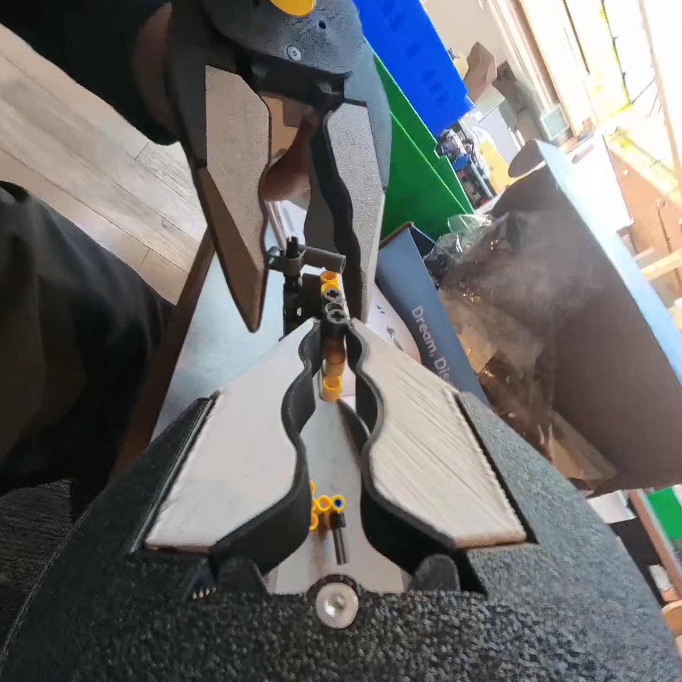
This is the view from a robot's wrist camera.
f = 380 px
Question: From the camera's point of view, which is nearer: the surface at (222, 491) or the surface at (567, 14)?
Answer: The surface at (222, 491)

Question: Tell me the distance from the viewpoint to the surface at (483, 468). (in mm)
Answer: 76 millimeters

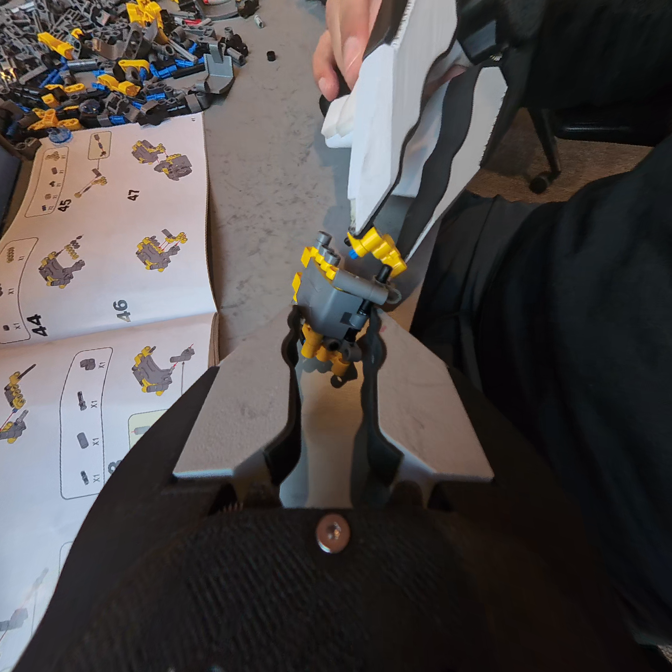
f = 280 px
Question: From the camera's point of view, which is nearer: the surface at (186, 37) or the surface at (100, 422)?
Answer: The surface at (100, 422)

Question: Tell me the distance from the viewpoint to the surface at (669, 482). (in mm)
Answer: 126 millimeters

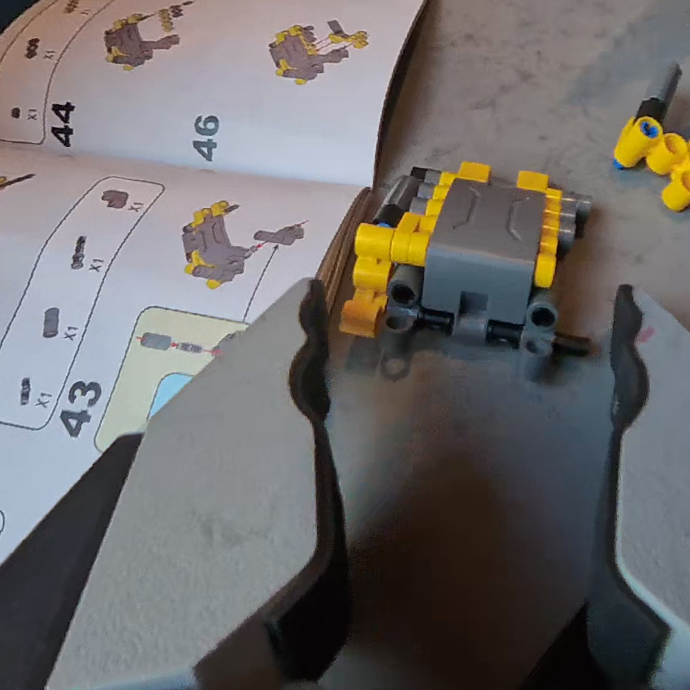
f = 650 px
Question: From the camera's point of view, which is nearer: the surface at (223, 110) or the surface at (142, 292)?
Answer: The surface at (142, 292)

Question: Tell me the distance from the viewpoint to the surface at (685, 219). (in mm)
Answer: 159 millimeters

